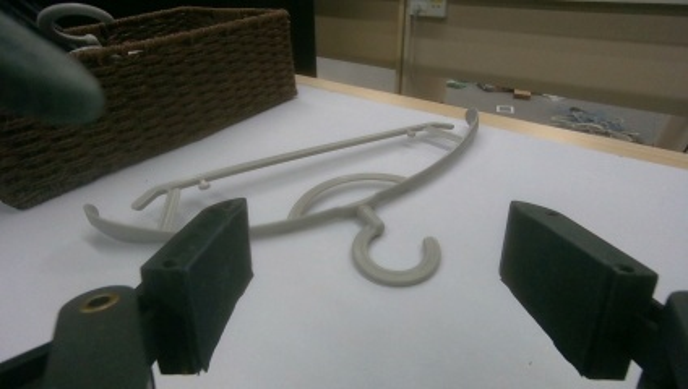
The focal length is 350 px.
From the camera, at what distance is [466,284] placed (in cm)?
23.9

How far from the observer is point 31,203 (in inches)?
13.14

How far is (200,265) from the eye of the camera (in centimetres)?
6.7

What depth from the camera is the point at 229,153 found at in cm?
41.3

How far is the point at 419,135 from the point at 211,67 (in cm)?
26.7

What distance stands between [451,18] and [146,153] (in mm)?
1495

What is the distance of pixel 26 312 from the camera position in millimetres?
235

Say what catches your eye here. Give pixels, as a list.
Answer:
- grey hanger (357, 201)

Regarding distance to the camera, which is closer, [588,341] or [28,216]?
[588,341]

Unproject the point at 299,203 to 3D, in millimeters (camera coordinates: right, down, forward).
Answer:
(-39, 8, 316)

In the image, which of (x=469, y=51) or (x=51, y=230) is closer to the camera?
(x=51, y=230)

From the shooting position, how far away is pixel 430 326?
0.214m

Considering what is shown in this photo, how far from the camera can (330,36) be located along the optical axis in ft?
6.230

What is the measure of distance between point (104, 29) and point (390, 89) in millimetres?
1494

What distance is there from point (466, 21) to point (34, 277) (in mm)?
1649

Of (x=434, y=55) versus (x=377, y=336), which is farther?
(x=434, y=55)

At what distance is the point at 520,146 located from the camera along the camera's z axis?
39.9 cm

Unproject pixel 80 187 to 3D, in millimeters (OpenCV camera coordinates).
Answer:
(-272, -8, 362)
